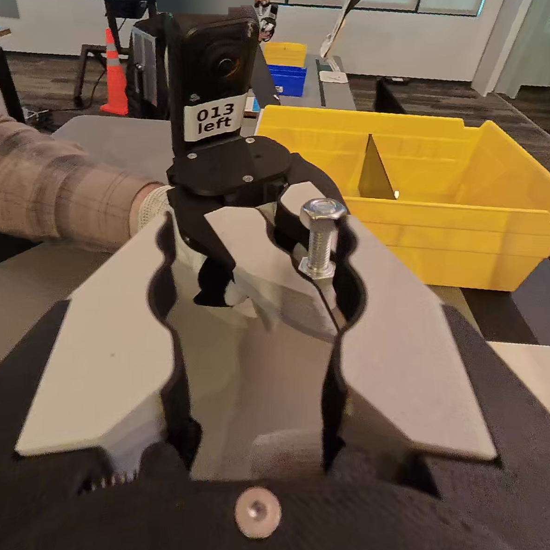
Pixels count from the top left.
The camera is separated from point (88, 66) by 4.44 m.
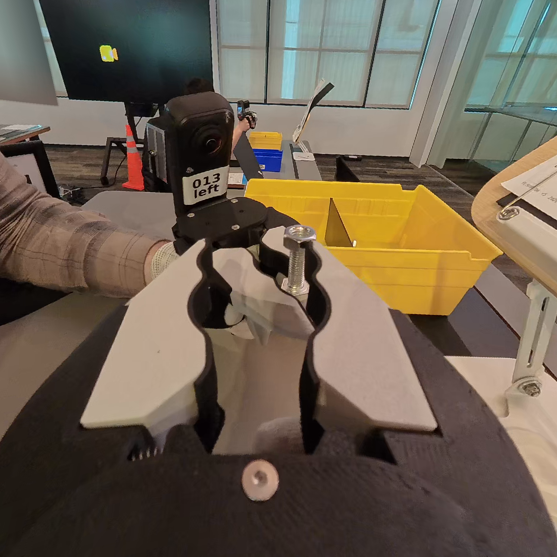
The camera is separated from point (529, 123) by 4.32 m.
